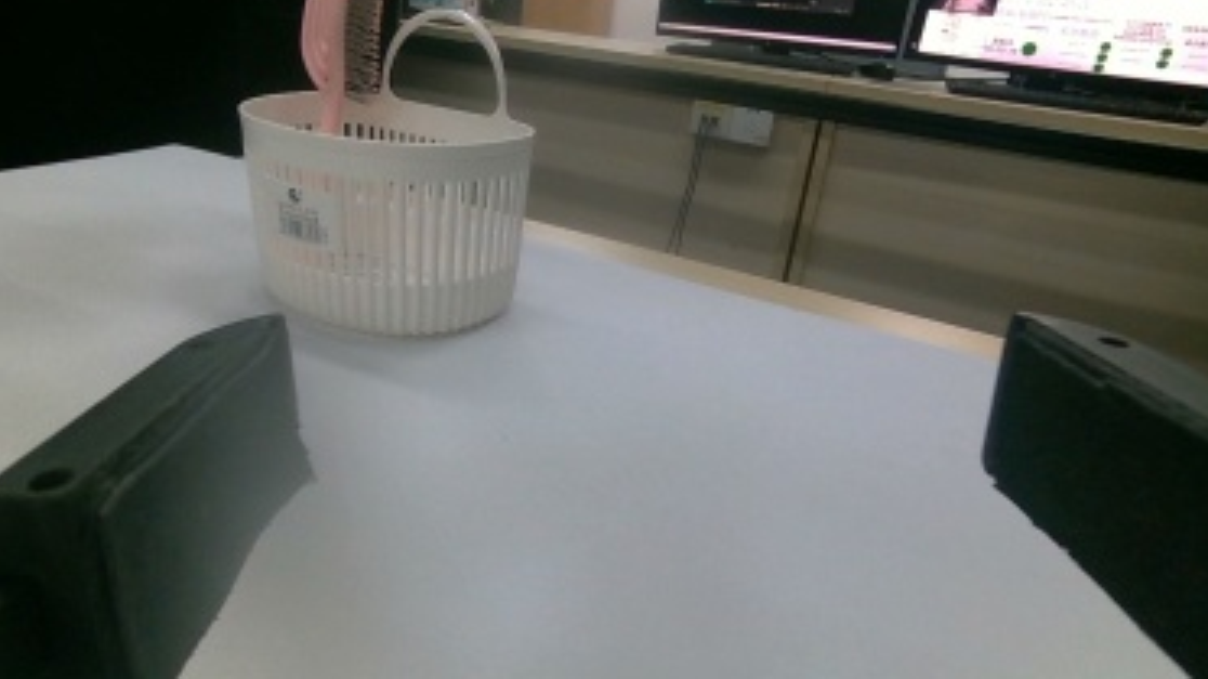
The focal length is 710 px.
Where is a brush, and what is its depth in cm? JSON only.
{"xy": [342, 21], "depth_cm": 38.6}
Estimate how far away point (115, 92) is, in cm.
106.3
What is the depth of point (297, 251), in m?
0.349
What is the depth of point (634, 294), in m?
0.441
